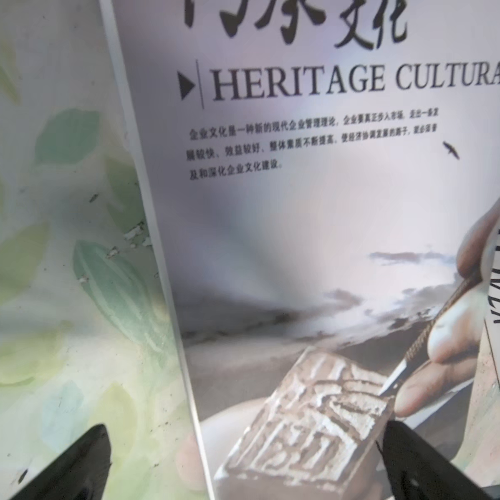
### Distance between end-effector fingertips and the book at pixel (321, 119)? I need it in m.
0.103

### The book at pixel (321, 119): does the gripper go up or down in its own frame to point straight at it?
up

